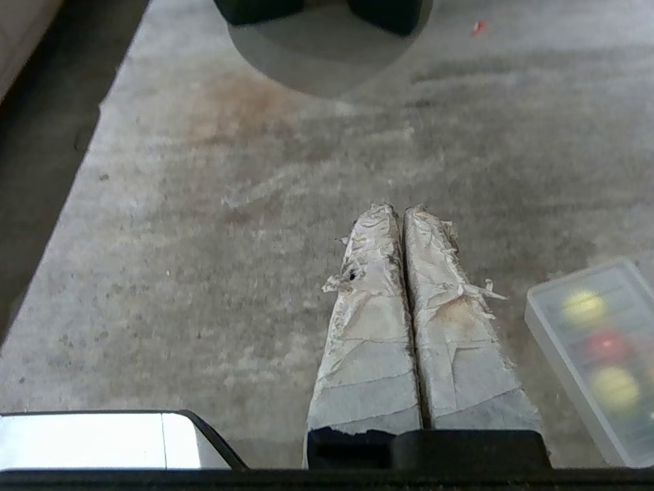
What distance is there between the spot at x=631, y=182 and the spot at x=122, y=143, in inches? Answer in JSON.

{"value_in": 44.7}

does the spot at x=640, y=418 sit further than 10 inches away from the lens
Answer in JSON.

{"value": true}

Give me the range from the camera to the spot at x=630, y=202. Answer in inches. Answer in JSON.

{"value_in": 31.4}

